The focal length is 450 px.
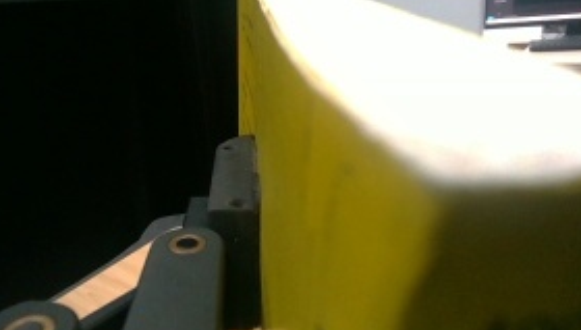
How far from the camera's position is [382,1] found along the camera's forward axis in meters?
1.760

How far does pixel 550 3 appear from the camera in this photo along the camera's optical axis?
1566mm

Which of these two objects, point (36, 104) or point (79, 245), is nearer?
point (36, 104)

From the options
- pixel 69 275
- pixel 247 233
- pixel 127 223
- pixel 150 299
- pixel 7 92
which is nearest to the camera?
pixel 150 299

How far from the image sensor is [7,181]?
1185mm

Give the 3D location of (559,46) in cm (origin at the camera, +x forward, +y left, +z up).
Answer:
(160.8, -91.9, 40.9)

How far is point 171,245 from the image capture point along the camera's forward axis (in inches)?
3.07

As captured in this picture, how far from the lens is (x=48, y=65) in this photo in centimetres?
122.8

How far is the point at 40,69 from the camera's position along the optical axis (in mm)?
1210

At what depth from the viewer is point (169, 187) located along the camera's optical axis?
1744 millimetres

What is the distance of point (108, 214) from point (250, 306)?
5.171 ft

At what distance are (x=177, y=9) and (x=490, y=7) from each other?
1103 millimetres

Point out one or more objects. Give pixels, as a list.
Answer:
- book (393,185)

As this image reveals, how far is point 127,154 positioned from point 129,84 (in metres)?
0.249

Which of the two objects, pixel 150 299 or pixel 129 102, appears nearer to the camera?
pixel 150 299

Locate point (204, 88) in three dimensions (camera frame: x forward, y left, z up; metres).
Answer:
(1.598, 0.313, 0.278)

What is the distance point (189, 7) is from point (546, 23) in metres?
1.225

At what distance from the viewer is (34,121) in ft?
4.011
